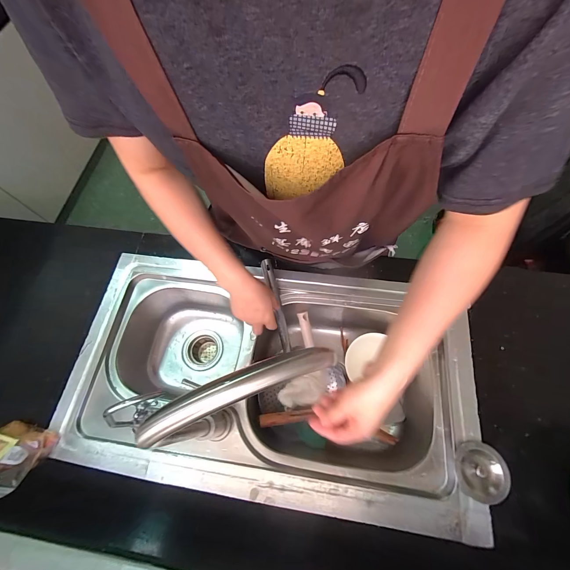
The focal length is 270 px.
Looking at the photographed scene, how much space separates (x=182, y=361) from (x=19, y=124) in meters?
1.577

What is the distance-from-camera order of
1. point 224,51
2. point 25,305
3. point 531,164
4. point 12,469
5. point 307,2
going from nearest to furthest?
point 307,2 → point 224,51 → point 531,164 → point 12,469 → point 25,305

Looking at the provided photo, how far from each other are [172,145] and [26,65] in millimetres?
1889

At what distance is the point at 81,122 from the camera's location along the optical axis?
0.910 ft

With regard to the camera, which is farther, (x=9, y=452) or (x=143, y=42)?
(x=9, y=452)

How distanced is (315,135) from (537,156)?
0.189 m

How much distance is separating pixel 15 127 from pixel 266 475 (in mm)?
1908

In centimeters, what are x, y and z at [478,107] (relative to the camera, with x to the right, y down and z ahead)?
(13.6, -12.5, 19.1)

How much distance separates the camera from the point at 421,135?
0.648 feet

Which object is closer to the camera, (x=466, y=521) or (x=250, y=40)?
(x=250, y=40)

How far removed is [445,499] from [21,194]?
6.666 feet

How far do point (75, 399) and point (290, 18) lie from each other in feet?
2.249

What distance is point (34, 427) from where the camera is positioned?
0.512 metres

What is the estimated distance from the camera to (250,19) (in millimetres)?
165

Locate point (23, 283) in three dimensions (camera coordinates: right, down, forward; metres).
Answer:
(-0.995, -0.008, 1.029)

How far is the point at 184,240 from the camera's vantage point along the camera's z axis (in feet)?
1.390

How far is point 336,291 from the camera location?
0.605 meters

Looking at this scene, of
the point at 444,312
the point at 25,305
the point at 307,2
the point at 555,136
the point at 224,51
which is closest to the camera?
the point at 307,2

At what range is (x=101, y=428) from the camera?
21.41 inches

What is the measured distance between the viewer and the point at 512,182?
0.810ft

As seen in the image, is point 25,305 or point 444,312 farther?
point 25,305

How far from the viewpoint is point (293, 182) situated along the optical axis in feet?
0.887

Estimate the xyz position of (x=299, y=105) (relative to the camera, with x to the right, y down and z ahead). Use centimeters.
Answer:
(1.1, -13.6, 20.5)
